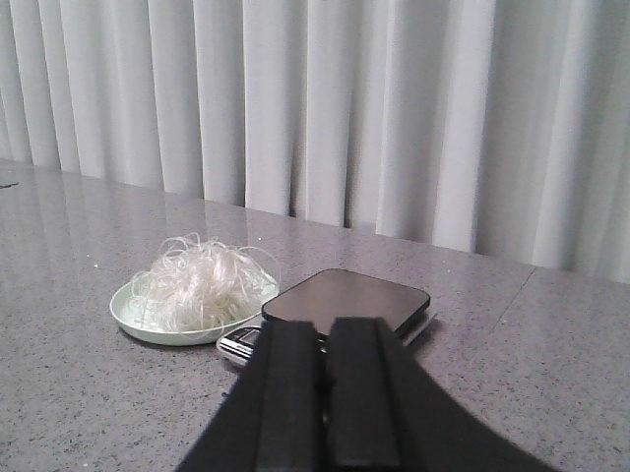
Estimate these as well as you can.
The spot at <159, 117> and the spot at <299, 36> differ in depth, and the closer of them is the spot at <299, 36>.
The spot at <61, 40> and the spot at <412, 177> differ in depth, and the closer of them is the spot at <412, 177>.
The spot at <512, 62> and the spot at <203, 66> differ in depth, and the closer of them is the spot at <512, 62>.
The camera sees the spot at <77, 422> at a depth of 37.9cm.
